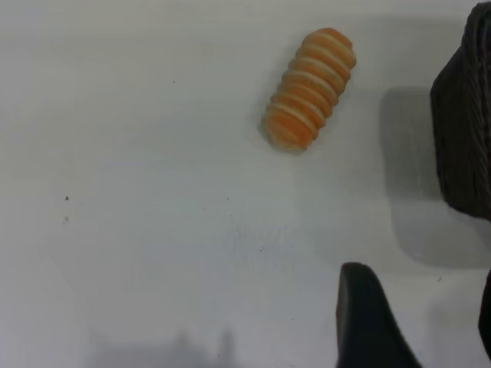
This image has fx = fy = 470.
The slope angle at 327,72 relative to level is 12°.
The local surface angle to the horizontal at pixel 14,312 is 0°.
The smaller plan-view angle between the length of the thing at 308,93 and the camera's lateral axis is 61°.
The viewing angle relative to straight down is 19°.
